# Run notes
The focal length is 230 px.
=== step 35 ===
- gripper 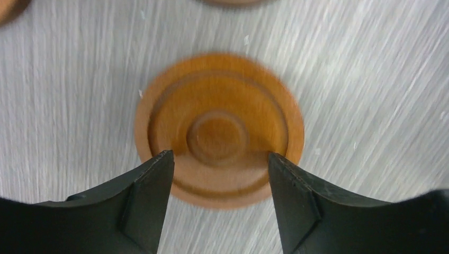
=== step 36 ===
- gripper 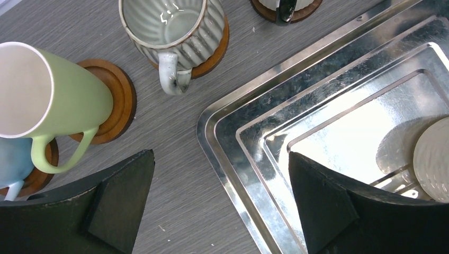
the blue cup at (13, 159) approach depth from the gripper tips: 6.2 cm
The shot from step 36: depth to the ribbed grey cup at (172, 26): 27.7 cm
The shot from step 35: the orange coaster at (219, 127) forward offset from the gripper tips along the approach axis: 1.3 cm
